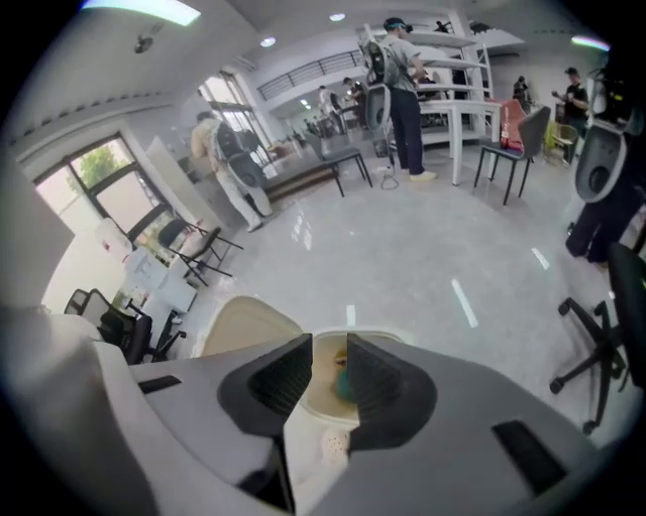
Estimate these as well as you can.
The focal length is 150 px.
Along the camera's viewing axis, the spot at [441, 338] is 0.492 m out.
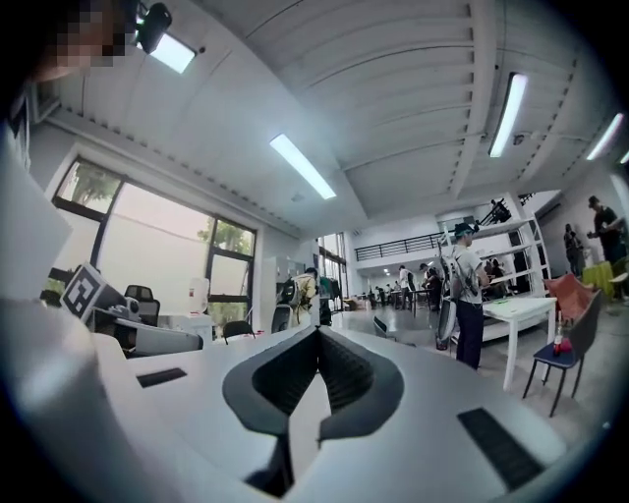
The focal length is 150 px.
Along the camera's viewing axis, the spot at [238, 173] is 1.871 m out.
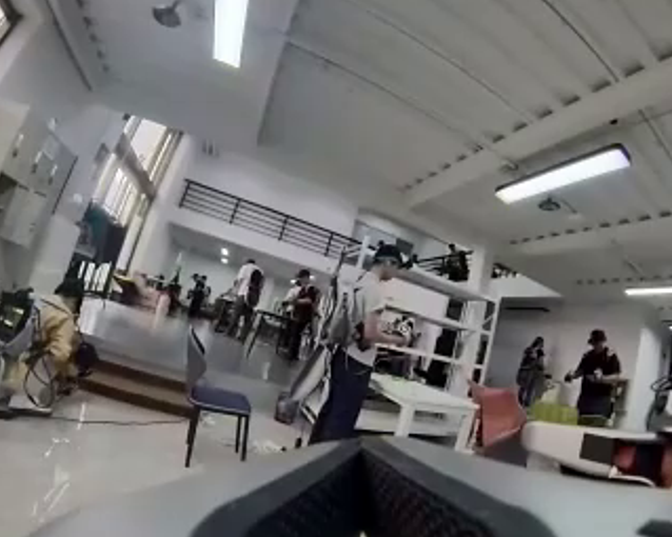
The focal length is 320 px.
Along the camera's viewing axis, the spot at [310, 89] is 2.413 m out.
